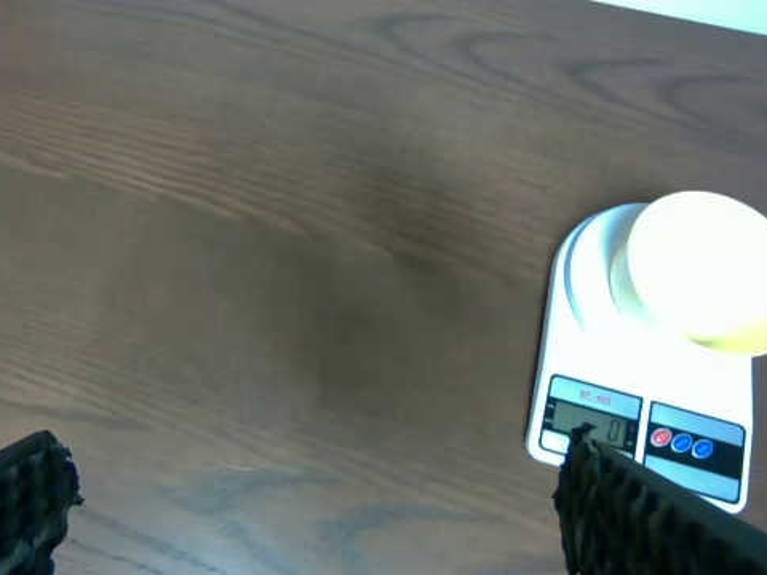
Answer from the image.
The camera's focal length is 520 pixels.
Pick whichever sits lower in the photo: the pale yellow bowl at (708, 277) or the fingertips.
the fingertips
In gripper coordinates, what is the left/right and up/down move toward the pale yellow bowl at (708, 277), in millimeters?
right: 289, down: 89
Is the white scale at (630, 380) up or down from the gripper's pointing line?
down
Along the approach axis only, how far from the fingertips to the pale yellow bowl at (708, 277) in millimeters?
277
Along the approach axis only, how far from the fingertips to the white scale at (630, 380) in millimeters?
238
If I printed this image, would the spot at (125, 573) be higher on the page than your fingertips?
no
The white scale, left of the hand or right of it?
right
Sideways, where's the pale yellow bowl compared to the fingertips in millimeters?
right: 289
